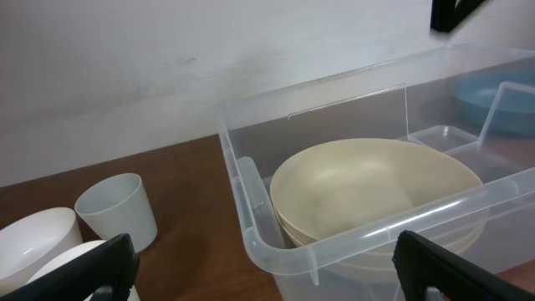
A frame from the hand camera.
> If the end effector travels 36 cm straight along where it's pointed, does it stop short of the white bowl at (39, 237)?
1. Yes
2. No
2.
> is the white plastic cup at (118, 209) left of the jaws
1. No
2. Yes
2.
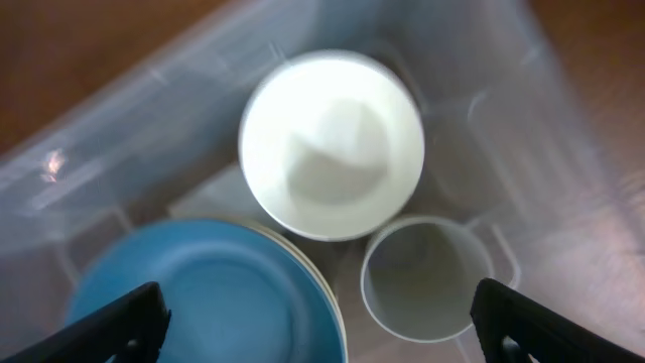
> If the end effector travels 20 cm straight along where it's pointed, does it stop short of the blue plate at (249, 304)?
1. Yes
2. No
2.
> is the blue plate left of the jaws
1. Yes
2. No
1.
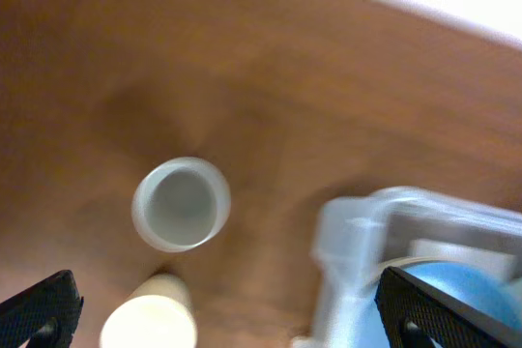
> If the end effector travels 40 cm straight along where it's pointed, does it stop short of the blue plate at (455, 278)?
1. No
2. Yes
1.
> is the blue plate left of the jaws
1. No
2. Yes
1.
